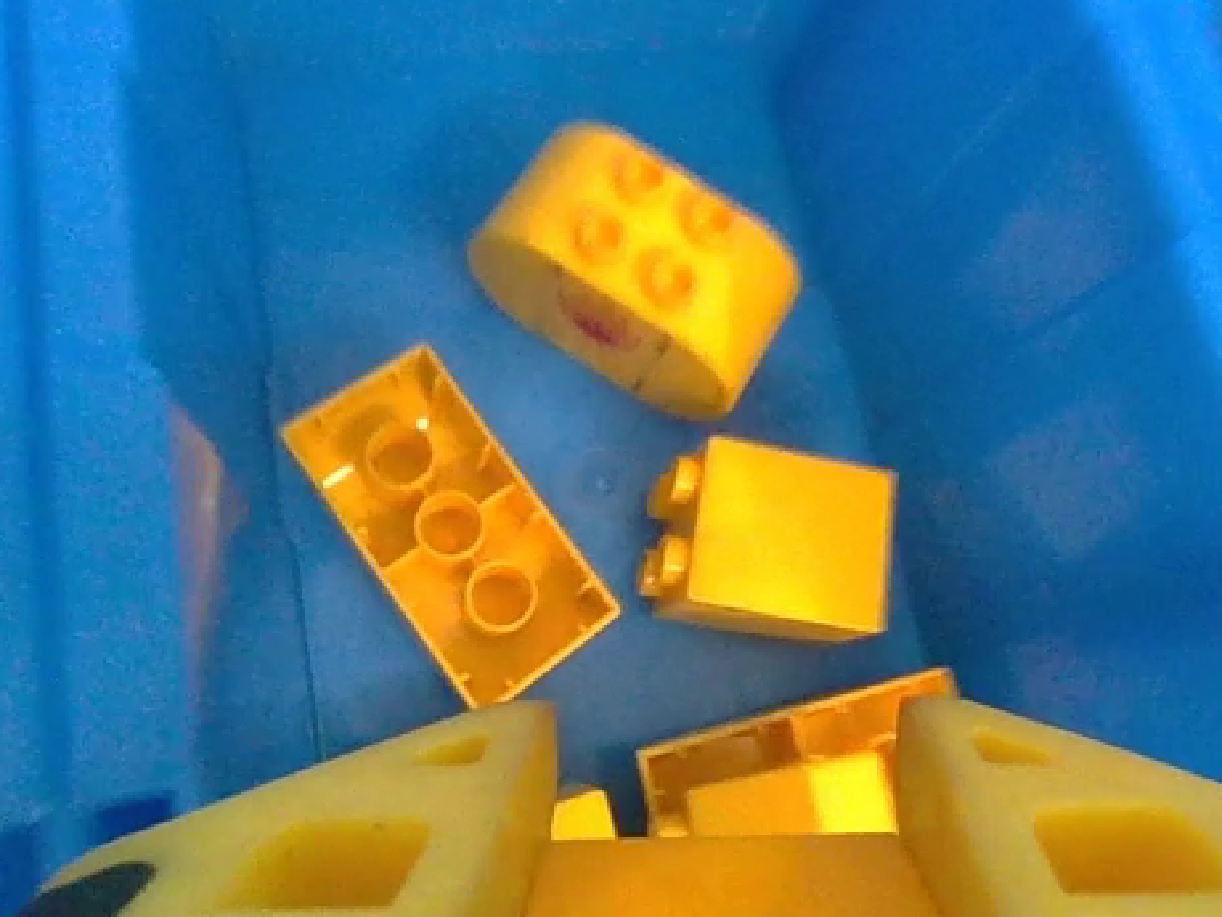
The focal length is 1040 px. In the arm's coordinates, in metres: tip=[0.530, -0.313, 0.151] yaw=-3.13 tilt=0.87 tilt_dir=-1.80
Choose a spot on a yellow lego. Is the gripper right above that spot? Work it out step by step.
Yellow lego: pixel (724, 910)
Going straight down, the gripper lands at: (686, 763)
Offset right in the image ≈ -0.004 m
Offset up in the image ≈ -0.011 m
Image right, in the arm's axes = (cos(yaw), sin(yaw)) = (cos(-3.13), sin(-3.13)) = (-1.000, -0.012)
Image up, in the arm's axes = (-sin(yaw), cos(yaw)) = (0.012, -1.000)
Move = offset right · image right + offset up · image up = -0.004 · (-1.000, -0.012) + (-0.011) · (0.012, -1.000) = (0.004, 0.011) m
Goal = tip + move = (0.530, -0.313) + (0.004, 0.011) = (0.534, -0.302) m
Length of the move = √(0.004² + 0.011²) = 0.012 m
Lined up (within 0.02 m)? 0.012 < 0.02, so yes
